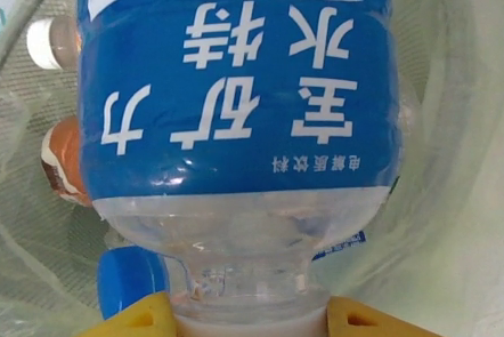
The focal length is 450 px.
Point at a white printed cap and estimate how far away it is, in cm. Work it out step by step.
Pixel: (38, 34)
Opposite edges: (37, 20), (46, 68)
Size in the image = sqrt((46 - 37)^2 + (68 - 20)^2) = 49 px
Physical size ≈ 2.9 cm
Depth = focal length * physical size / size in the image = 450 * 2.9 / 49 = 26.6 cm
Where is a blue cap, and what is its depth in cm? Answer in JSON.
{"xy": [131, 272], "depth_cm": 16.1}
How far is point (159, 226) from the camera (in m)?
0.070
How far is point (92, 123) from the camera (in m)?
0.074
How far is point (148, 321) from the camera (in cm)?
8.1
